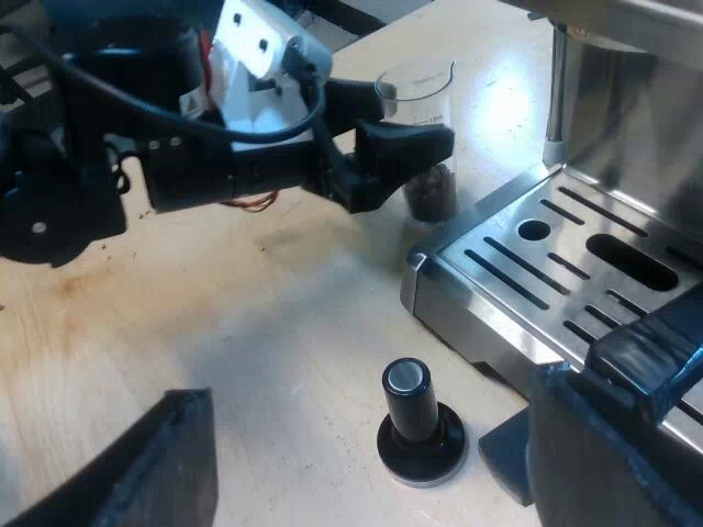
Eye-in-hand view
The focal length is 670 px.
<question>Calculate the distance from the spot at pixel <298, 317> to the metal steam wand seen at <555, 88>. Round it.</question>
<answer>~23 centimeters</answer>
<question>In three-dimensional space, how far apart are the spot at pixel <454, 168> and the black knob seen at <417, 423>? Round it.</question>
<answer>~22 centimeters</answer>
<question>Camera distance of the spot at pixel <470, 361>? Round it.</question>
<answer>~41 centimeters</answer>
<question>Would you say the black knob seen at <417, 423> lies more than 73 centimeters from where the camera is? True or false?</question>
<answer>false</answer>
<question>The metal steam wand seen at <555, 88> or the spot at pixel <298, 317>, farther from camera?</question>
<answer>the spot at pixel <298, 317></answer>
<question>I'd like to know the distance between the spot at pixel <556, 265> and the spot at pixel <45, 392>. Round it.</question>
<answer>~35 centimeters</answer>
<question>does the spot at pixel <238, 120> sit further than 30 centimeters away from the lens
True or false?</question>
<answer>true</answer>
